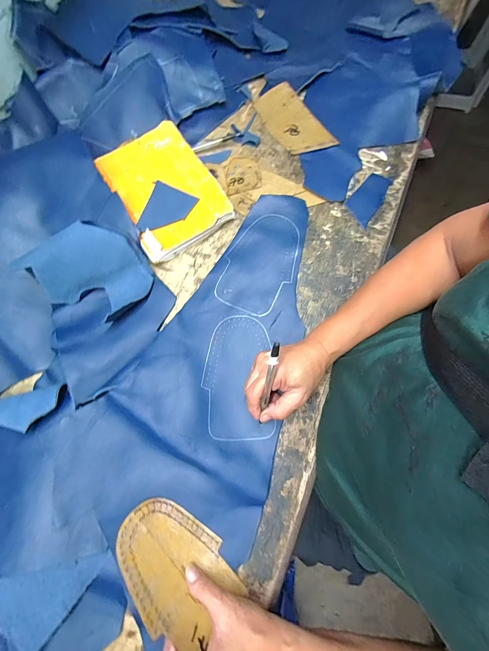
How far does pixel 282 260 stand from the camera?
416 mm

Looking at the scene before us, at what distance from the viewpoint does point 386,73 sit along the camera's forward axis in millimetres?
477

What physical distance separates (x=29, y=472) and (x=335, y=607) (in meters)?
1.104

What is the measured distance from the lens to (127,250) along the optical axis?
38.6 centimetres

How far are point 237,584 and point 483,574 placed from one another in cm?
24.9

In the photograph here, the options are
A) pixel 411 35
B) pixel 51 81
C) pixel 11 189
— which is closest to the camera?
pixel 11 189

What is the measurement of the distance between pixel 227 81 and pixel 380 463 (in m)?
0.615

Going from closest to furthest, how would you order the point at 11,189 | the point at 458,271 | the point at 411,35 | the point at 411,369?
the point at 411,369
the point at 458,271
the point at 11,189
the point at 411,35

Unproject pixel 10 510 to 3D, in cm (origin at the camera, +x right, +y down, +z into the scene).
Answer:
(-25.2, 20.0, 30.5)

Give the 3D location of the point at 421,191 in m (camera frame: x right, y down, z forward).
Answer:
(0.788, -0.595, 1.259)

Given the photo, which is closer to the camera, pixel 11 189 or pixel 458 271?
pixel 458 271

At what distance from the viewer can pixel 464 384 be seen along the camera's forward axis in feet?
0.654

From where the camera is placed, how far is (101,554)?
0.309 meters

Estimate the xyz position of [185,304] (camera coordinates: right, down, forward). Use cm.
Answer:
(-8.3, -3.0, 40.1)

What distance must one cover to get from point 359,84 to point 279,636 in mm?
750

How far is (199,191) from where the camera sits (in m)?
0.425

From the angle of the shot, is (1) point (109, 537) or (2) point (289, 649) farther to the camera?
(1) point (109, 537)

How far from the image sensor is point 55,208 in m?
0.392

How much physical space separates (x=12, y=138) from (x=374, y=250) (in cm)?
55.3

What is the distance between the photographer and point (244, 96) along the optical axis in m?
0.502

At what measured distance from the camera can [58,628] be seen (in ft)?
0.917

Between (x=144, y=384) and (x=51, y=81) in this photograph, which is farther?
(x=51, y=81)

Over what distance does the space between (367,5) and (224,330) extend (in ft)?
2.191
